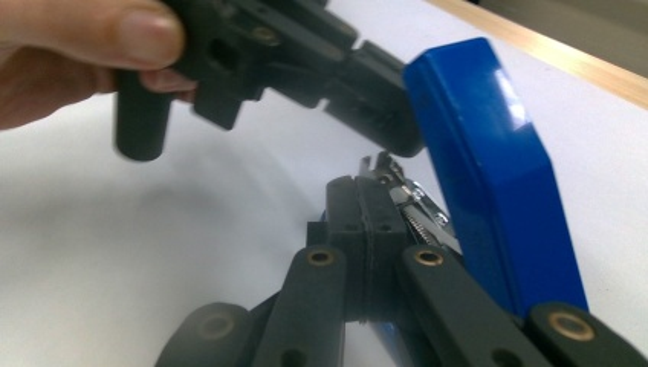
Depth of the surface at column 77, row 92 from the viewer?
13.8 cm.
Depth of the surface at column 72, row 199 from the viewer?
18.6 cm.
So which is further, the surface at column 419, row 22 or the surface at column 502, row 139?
The surface at column 419, row 22.
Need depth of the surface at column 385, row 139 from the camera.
12.0 cm.
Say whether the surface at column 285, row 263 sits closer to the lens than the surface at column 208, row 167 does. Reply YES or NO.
YES.
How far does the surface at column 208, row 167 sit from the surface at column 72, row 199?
7.6 cm.
